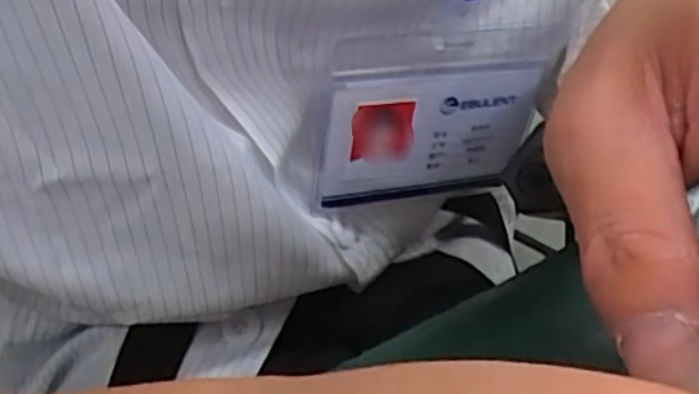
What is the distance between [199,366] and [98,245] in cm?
12.2

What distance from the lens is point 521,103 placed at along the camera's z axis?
31.6 cm

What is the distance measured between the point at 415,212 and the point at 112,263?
0.579ft

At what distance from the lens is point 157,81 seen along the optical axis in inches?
10.03

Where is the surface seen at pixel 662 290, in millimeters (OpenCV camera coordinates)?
(53, 16, 128)

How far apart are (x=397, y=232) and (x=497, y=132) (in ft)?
0.276

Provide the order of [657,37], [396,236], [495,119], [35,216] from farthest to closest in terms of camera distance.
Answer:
[396,236], [495,119], [35,216], [657,37]

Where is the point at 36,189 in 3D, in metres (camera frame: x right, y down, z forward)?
(-0.100, -0.003, 0.231)

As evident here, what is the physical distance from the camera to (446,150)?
319mm

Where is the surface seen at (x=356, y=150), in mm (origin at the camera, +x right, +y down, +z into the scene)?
(3, -19, 302)

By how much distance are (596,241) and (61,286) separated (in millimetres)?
192

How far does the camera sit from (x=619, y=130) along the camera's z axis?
5.77 inches

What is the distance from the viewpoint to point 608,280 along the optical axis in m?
0.136

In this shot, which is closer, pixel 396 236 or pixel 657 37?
pixel 657 37

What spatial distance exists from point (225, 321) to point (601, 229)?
0.863ft

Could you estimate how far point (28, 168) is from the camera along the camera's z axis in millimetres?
227

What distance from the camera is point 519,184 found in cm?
26.0

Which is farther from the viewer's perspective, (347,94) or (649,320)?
(347,94)

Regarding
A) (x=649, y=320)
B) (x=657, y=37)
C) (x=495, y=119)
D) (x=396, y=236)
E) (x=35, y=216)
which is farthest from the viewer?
(x=396, y=236)

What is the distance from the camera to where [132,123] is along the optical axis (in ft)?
0.823

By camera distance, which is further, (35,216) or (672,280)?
(35,216)

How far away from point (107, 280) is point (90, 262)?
1.1cm

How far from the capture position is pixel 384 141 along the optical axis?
304mm
